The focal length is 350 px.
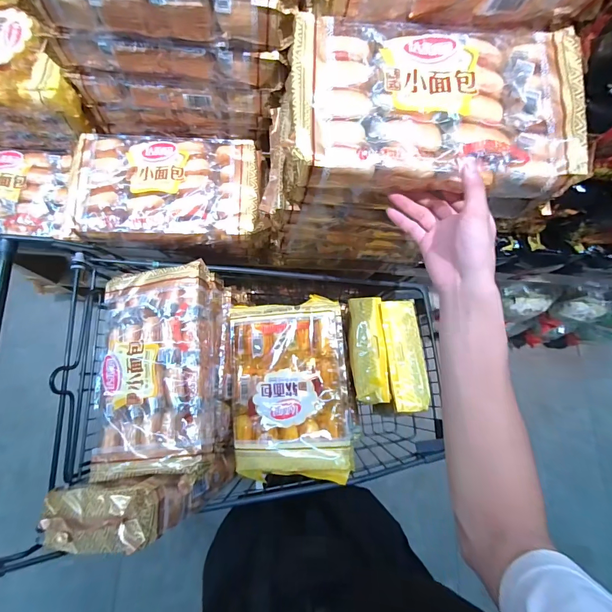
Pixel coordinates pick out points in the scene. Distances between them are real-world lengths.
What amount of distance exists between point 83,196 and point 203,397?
408 mm

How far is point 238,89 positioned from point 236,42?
0.084 meters

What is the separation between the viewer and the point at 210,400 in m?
0.608

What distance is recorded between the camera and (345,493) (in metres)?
0.738

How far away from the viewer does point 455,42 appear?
40.9 cm

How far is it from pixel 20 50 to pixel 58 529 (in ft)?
2.452

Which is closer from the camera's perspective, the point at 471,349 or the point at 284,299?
the point at 471,349

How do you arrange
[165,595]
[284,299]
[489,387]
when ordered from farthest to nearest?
[165,595] → [284,299] → [489,387]

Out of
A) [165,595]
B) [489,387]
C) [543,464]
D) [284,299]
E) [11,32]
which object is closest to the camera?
[489,387]

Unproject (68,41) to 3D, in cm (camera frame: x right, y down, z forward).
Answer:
(-33.9, -37.7, 43.7)

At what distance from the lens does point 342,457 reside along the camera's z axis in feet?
2.186

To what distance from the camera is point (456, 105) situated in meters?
0.400

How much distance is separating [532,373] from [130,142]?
1.684m

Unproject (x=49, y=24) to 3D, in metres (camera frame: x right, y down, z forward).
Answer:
(-0.349, -0.381, 0.410)

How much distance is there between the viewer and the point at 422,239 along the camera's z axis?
441mm

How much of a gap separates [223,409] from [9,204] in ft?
1.892

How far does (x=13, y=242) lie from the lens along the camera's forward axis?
531 mm

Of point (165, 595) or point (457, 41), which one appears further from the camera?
point (165, 595)

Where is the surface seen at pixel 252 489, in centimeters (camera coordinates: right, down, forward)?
(-11.0, 34.8, 69.6)

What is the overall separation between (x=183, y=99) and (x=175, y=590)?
4.854ft

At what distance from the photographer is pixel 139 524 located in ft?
1.516

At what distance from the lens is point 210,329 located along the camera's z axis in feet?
2.117

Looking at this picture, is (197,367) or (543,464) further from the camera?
(543,464)
